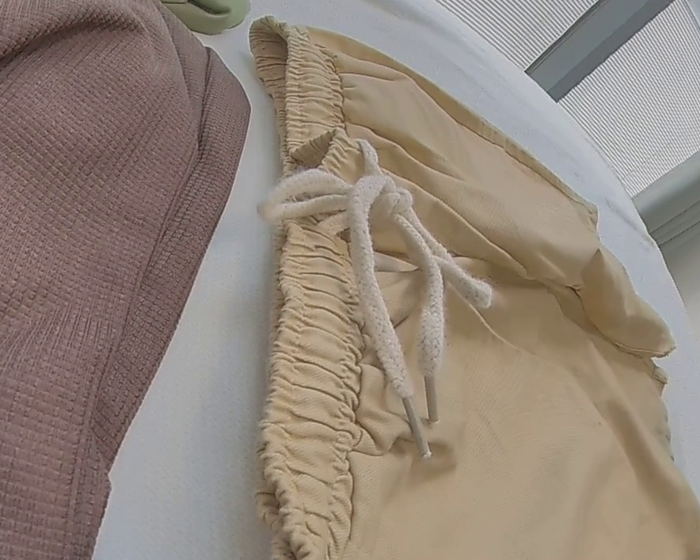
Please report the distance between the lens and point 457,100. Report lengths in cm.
33.0
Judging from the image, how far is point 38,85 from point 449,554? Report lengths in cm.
21.3
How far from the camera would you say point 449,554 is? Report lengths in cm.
13.1
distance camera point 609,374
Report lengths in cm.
28.0
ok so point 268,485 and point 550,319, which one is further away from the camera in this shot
point 550,319
